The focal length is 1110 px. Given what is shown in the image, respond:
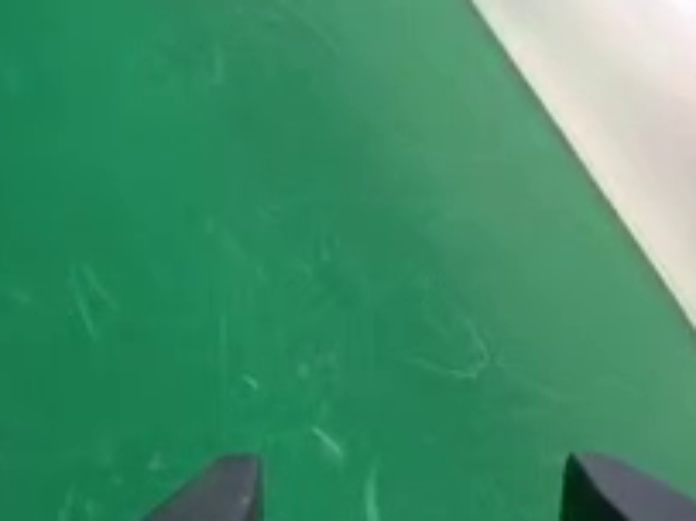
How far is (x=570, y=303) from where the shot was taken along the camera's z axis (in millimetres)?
270

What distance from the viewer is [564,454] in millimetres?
247

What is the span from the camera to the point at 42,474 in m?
0.211

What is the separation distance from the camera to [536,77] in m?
0.301

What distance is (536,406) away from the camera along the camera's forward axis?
9.90 inches

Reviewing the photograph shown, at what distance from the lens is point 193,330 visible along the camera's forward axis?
23.7 cm

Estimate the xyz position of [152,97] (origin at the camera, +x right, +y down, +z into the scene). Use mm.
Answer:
(-47, -38, 268)

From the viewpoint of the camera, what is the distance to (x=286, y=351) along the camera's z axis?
0.241 metres

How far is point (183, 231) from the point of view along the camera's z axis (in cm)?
25.0

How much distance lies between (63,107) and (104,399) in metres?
0.074

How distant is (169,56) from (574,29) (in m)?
0.100

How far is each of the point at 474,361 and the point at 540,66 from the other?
0.089 meters

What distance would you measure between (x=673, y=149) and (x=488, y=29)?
0.244ft

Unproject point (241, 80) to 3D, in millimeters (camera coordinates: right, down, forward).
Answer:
(-26, -44, 279)

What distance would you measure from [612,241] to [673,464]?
6.0cm

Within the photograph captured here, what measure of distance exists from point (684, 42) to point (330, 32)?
0.093 m

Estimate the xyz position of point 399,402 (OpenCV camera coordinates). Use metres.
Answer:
(0.011, 0.031, 0.242)

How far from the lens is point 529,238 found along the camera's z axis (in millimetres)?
278
